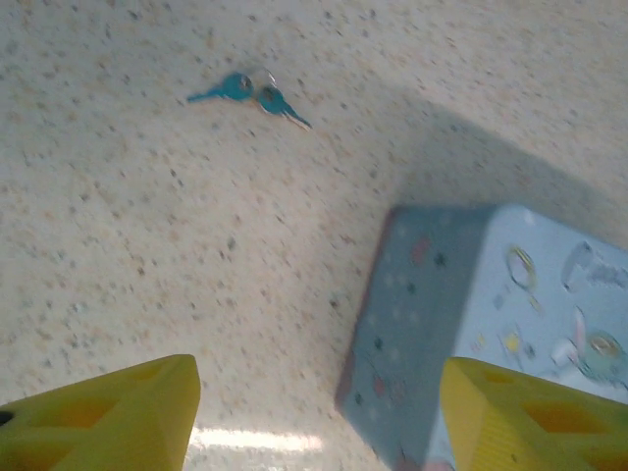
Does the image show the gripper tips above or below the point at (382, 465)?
above

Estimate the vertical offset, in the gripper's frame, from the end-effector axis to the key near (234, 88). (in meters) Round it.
0.05 m up

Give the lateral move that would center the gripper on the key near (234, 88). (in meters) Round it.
0.04 m left

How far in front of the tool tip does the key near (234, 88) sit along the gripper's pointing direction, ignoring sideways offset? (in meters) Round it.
0.12 m

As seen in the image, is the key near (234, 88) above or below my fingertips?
above

